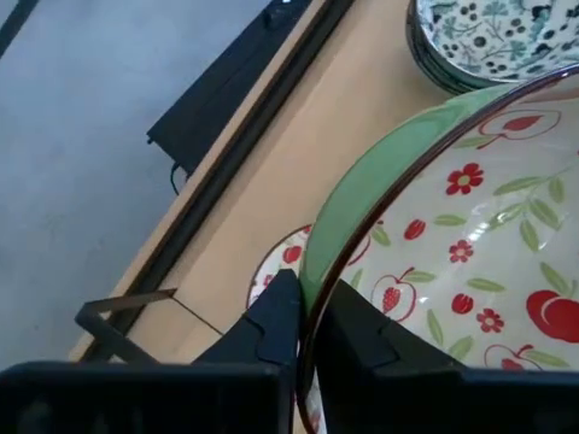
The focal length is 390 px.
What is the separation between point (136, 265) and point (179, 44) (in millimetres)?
1101

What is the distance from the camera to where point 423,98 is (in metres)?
0.365

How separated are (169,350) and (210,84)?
551 millimetres

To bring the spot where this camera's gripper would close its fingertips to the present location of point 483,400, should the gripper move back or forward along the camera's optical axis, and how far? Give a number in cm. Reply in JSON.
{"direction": "back", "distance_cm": 7.5}

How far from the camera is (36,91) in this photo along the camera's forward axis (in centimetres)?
125.5

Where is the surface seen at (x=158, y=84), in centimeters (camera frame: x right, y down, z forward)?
(-42.7, -43.0, 124.1)

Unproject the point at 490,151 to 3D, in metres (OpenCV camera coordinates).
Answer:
(0.068, -0.022, 0.138)

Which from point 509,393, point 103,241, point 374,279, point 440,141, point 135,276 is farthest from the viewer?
point 103,241

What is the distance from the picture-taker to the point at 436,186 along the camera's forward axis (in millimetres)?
145

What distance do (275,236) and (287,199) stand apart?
3.5 cm

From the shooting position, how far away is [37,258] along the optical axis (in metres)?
1.179

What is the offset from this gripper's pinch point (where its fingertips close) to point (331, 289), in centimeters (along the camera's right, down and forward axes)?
(0.6, -0.5, -2.8)

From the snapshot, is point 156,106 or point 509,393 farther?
point 156,106

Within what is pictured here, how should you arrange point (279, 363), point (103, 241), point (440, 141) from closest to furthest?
point (279, 363)
point (440, 141)
point (103, 241)

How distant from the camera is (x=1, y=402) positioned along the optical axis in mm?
32

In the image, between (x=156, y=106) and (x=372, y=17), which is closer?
(x=372, y=17)

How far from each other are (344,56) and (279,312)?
13.78 inches

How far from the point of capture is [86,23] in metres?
1.281

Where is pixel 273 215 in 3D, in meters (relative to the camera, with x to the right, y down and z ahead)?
(-0.015, -0.002, 0.347)

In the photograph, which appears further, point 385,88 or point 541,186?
point 385,88

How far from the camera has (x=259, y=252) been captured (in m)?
0.345

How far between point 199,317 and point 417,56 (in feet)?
0.911

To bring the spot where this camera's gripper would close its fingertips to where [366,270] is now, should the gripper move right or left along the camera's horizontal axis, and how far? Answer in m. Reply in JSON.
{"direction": "right", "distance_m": 0.025}

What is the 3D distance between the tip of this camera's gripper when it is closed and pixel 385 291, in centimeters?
5.2

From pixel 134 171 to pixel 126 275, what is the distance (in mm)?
915

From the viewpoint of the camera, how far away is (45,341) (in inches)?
44.91

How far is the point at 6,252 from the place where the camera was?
1186mm
